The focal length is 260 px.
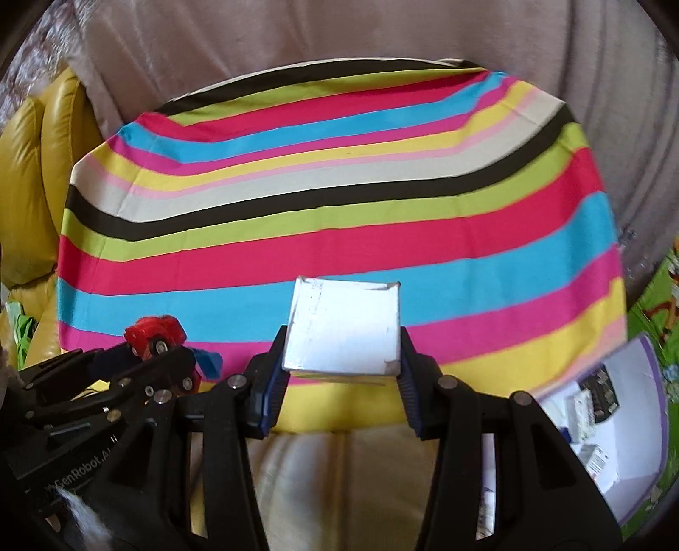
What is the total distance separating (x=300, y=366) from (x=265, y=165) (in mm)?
411

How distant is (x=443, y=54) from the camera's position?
1.365 ft

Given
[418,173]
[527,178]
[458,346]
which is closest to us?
[458,346]

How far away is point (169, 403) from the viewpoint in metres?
0.060

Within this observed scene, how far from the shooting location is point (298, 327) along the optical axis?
9.9 centimetres

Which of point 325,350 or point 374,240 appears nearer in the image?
point 325,350

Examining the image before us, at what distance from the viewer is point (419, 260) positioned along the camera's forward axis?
267mm

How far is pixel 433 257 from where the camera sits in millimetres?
266

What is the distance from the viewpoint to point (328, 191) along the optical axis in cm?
35.2

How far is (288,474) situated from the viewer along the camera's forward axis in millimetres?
122

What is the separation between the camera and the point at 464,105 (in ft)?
1.345

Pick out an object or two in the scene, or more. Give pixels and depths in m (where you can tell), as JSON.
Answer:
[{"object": "yellow leather seat", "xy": [38, 170]}, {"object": "red toy car", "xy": [155, 337], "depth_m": 0.115}, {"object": "open white container", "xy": [637, 424]}, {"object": "striped cloth", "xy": [340, 221], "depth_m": 0.314}, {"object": "white box", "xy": [344, 326], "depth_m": 0.097}]

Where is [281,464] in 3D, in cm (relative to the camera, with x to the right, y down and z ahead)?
(-4.1, 13.1, 13.0)

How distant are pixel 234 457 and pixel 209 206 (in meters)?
0.395

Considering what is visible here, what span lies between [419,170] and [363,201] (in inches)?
4.52

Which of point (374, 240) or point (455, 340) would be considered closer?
point (455, 340)

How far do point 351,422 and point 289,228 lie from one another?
0.229 metres

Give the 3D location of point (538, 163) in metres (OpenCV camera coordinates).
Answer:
(0.273, -0.141, 0.270)
